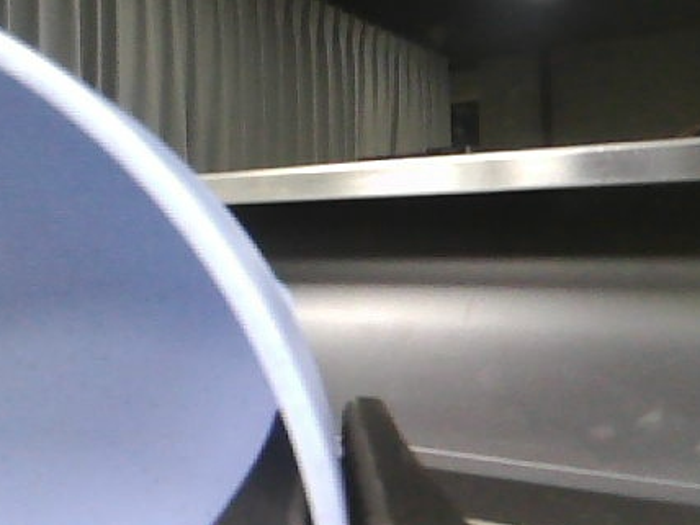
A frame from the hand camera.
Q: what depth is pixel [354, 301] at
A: That's 37.5 cm.
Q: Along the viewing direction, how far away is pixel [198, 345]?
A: About 14.0 cm.
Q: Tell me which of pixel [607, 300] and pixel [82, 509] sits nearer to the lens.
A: It's pixel [82, 509].
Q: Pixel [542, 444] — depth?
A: Somewhere near 30.7 cm.
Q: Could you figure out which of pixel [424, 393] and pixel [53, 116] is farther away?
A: I'd go with pixel [424, 393].
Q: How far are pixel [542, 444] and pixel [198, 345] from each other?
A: Best guess: 20.2 cm.
